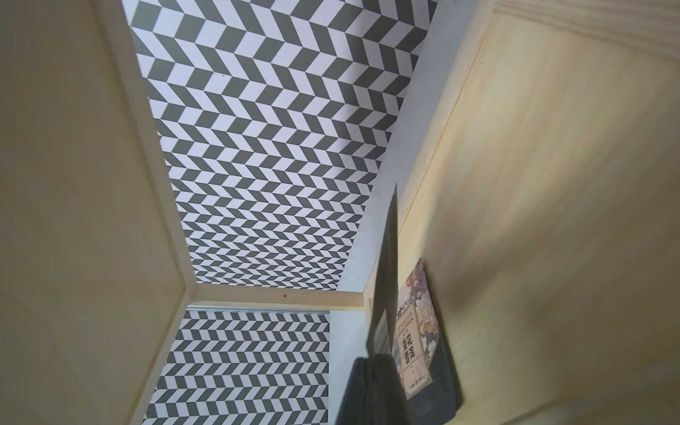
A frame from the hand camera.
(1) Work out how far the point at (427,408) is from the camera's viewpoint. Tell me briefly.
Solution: Close to 150 millimeters.
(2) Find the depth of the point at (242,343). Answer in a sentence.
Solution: I'd say 694 millimeters.
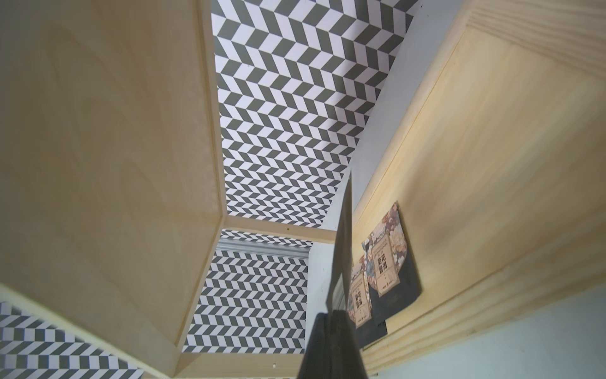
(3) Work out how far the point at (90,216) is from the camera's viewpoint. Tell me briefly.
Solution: Close to 92 millimeters.
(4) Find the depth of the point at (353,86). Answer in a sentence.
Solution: I'd say 375 millimeters.
